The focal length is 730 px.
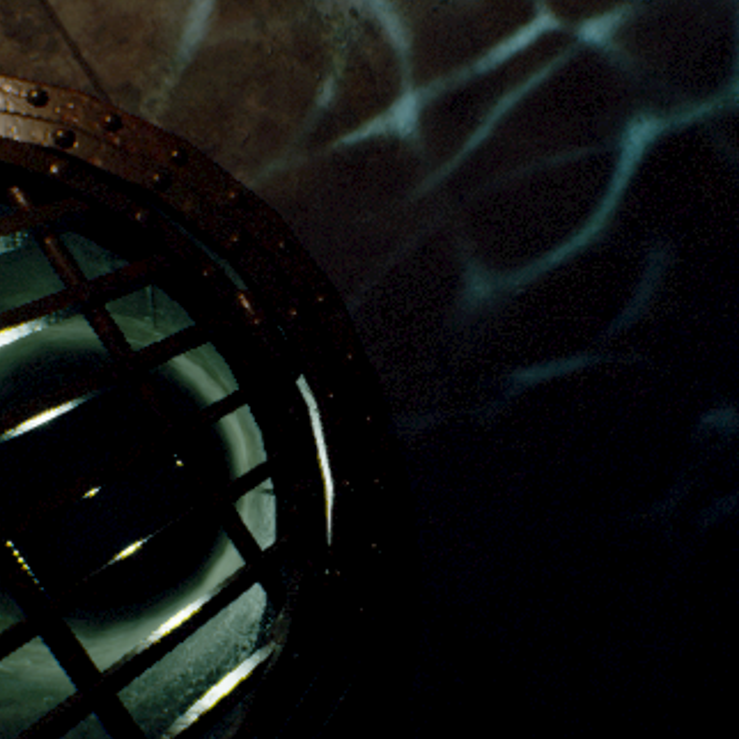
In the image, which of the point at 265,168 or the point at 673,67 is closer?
the point at 673,67

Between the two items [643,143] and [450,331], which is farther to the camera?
[450,331]

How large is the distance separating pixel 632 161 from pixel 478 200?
1.84ft

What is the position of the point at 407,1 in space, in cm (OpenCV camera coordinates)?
(14, -129, 278)

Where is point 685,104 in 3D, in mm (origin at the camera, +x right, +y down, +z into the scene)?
(1012, -830, 2428)

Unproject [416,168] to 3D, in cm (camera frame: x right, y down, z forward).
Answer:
(18, -74, 289)

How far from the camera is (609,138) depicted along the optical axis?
2587mm

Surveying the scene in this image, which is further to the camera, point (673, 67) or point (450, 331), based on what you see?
point (450, 331)

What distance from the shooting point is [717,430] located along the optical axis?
2.69m

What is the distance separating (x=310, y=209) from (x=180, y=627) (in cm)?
166

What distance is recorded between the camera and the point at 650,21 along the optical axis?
2412 millimetres

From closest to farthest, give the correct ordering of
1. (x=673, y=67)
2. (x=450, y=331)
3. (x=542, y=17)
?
(x=673, y=67) < (x=542, y=17) < (x=450, y=331)

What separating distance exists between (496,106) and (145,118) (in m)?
1.36

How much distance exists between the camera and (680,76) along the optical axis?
7.91 ft

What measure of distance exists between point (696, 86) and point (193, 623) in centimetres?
242

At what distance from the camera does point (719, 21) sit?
7.52 ft

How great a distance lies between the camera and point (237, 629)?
13.3ft

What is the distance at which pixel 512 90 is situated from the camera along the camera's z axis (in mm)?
2702

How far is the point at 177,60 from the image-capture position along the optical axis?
9.90ft

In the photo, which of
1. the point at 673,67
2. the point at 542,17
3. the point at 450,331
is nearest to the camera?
the point at 673,67

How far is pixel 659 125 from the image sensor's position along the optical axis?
2.49 meters

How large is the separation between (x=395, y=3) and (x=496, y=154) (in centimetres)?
64

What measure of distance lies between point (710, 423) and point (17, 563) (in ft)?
8.05
